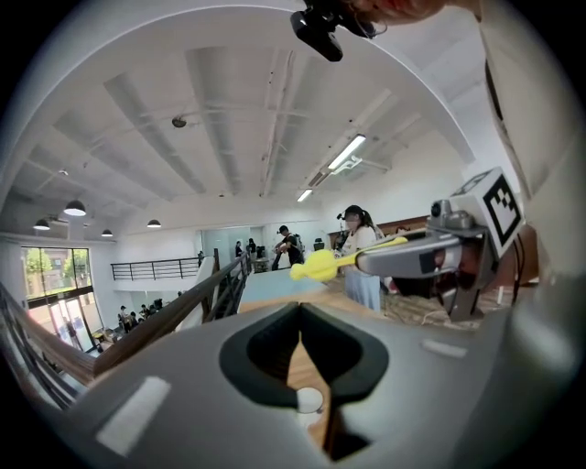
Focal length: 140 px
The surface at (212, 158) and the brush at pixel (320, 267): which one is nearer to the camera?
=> brush at pixel (320, 267)
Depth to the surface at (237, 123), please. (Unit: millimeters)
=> 2235
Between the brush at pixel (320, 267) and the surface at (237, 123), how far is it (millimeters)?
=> 3356
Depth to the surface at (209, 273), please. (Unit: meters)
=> 4.350
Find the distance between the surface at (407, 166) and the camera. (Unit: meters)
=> 2.683
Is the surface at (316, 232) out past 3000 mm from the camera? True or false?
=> True
